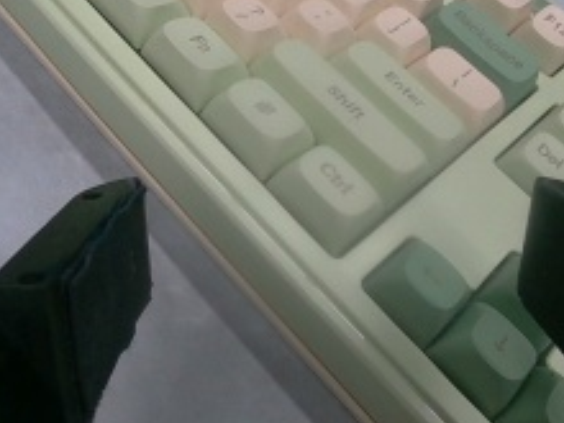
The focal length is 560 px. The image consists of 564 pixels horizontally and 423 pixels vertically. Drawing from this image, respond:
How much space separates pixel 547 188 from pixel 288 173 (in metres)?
0.054

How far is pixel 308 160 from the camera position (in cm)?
12.3

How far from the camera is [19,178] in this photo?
133mm

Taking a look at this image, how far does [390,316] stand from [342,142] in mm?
42

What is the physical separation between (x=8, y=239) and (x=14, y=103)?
4.0 centimetres

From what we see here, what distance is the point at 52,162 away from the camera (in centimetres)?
13.7

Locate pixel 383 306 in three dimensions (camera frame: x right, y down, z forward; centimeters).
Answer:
(2.1, 2.0, 11.7)

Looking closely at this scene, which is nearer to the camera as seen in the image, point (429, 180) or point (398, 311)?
point (398, 311)

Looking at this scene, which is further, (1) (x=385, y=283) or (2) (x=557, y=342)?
(1) (x=385, y=283)

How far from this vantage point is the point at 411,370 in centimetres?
11.2

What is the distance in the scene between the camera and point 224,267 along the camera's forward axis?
13.2cm

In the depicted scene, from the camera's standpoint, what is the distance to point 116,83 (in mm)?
132

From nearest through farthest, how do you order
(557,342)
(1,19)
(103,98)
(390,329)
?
(557,342), (390,329), (103,98), (1,19)

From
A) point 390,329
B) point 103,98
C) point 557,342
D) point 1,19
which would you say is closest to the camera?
point 557,342

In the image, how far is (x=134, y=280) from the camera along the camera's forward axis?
90 millimetres

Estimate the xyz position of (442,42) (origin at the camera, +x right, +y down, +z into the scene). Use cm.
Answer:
(4.7, -5.0, 16.3)

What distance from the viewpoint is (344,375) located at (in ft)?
0.391

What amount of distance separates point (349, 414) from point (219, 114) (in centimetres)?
7.4

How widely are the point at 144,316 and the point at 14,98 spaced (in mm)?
68

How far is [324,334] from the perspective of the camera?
117mm

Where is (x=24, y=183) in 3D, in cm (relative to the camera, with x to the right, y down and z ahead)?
(-6.1, -0.7, 13.2)
